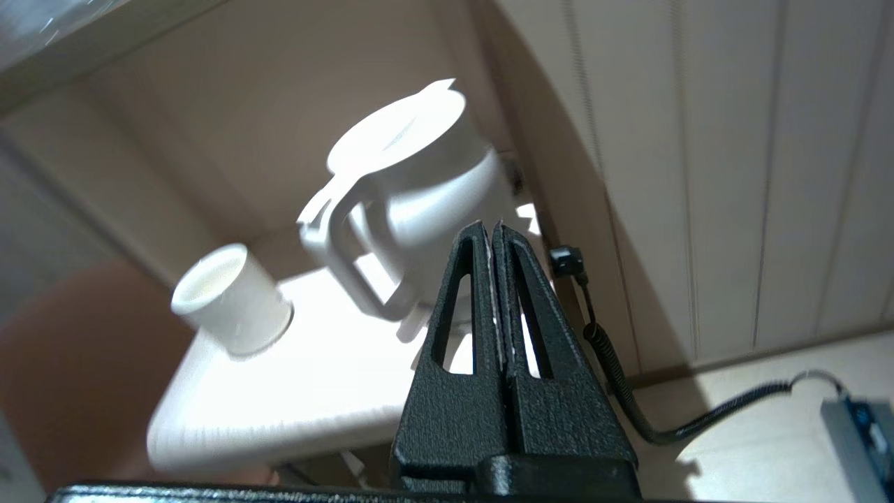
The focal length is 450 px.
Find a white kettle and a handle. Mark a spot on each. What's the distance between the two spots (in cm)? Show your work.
White kettle: pixel (417, 184), depth ~ 34.9 cm
Handle: pixel (346, 191), depth ~ 33.3 cm
Offset across the image ~ 5.2 cm
Depth offset = 34.9 - 33.3 = 1.6 cm
Total distance = sqrt(offset across the image**2 + depth offset**2) = sqrt(5.2**2 + 1.6**2) = 5.4 cm
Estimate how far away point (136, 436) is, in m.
0.816
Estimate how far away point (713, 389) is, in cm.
107.5
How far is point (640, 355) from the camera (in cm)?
108.7
